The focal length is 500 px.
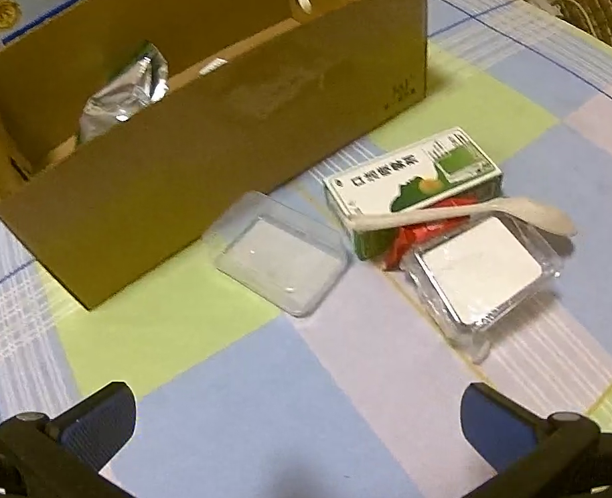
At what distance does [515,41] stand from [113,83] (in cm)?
39.9

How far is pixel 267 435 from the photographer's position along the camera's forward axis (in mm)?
276

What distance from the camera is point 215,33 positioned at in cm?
48.6

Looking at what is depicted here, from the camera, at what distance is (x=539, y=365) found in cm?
27.4

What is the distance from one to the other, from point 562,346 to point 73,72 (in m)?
0.462

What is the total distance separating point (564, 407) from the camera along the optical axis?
10.09 inches

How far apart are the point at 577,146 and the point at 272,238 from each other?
0.264 meters

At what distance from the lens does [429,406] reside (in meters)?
0.271

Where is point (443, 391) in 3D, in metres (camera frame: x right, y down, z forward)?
(0.080, 0.082, 0.275)

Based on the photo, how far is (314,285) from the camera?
1.081 ft

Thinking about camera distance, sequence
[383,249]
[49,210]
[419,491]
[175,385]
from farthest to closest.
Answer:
[383,249] > [175,385] > [49,210] > [419,491]

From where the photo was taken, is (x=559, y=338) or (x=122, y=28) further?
(x=122, y=28)

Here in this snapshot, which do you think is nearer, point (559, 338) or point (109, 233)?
point (559, 338)

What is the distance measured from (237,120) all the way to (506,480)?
11.06 inches

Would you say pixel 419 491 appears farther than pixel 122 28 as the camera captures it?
No

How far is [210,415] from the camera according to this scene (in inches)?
11.30

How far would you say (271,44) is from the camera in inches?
11.30

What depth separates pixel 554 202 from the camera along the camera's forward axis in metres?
0.340

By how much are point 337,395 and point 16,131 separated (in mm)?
378

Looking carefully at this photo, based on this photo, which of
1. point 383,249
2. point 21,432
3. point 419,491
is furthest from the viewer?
point 383,249

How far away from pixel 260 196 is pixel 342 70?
10.9 cm

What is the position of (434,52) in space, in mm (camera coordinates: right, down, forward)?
(130, -198, 466)

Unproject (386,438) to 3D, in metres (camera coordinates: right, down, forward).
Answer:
(0.046, 0.106, 0.265)
